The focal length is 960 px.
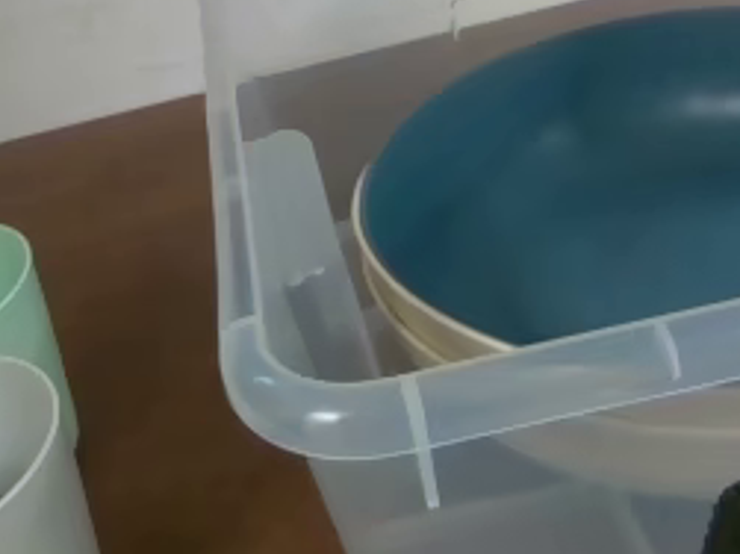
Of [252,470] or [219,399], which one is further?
[219,399]

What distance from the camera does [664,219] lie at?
369 mm

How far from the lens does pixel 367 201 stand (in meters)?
0.329

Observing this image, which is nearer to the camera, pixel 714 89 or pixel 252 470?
pixel 252 470

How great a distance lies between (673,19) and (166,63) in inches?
12.85

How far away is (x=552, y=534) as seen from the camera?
0.208 metres

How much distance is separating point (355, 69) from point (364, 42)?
0.47 inches

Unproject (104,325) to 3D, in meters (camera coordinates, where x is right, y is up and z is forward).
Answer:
(-0.120, -0.022, 0.423)

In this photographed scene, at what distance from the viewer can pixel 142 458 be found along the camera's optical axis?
355 millimetres

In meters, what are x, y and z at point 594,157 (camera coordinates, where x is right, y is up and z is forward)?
(0.087, 0.048, 0.388)

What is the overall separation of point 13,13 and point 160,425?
31.9 cm

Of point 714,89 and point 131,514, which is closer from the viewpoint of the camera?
point 131,514

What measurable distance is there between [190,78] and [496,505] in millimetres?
457

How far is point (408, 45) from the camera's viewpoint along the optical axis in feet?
1.301

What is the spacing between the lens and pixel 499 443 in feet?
0.613

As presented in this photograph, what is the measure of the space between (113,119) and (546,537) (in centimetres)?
46.9

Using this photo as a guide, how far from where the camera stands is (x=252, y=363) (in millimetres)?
188

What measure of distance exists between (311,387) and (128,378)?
9.04 inches

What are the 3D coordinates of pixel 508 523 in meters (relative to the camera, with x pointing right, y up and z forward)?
(0.027, -0.050, 0.204)

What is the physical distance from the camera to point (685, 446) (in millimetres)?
191

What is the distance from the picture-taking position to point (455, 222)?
361mm
